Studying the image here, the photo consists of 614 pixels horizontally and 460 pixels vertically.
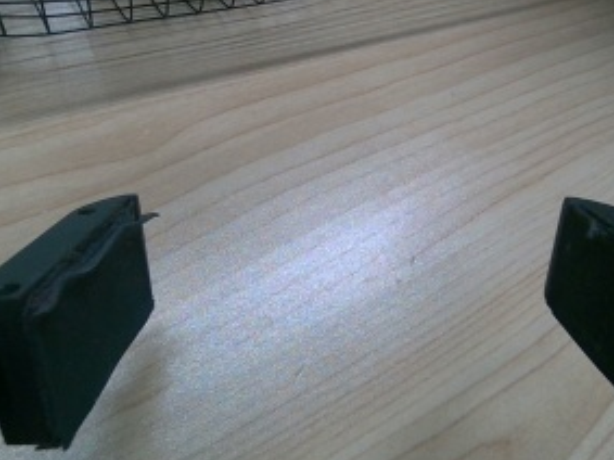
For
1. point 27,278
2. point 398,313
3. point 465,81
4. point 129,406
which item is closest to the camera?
point 27,278

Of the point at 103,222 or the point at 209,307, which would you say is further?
the point at 209,307

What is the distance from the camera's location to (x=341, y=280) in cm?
13.7

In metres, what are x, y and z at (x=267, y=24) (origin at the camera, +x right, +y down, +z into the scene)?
(-0.016, -0.084, 0.191)

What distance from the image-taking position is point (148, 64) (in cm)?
16.7

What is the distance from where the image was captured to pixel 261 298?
130mm

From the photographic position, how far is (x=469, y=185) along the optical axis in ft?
0.548

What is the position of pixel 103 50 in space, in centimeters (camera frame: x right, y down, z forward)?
(-7.2, -6.3, 16.6)

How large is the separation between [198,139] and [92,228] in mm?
80

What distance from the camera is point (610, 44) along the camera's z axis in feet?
0.796

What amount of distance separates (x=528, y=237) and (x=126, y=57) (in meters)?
0.153

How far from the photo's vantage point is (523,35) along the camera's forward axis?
0.228m

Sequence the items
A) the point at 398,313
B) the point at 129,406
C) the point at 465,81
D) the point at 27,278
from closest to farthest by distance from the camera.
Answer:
the point at 27,278
the point at 129,406
the point at 398,313
the point at 465,81

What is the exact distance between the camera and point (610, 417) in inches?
5.12

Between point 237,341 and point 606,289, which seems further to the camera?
point 237,341

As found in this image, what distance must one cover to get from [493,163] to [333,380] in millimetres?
105

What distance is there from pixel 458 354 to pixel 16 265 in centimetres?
11.0

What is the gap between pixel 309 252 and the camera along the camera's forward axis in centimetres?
14.0

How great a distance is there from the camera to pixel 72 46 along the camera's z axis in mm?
164

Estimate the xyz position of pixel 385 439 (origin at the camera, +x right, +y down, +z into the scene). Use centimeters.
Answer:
(1.9, 5.2, 11.6)

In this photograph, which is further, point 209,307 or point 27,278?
point 209,307

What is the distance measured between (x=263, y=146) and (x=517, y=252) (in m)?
0.092

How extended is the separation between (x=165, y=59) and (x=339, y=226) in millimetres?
89
